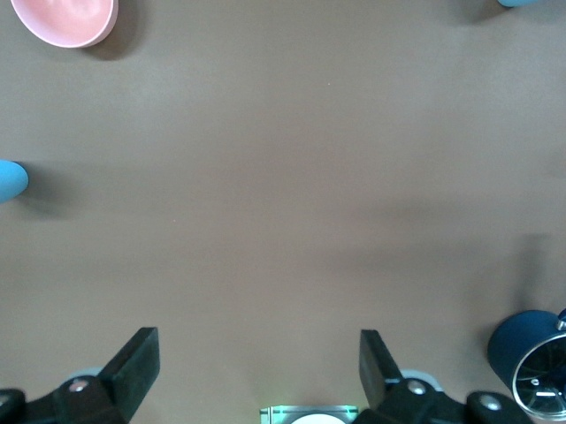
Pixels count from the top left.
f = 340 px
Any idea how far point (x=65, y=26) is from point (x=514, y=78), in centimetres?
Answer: 67.6 centimetres
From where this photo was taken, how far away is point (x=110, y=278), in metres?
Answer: 0.609 metres
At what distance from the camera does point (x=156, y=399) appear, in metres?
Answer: 0.676 metres
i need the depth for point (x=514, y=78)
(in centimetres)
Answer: 52.7 centimetres
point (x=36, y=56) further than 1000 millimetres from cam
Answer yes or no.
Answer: no
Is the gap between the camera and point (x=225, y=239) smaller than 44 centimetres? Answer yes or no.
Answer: no
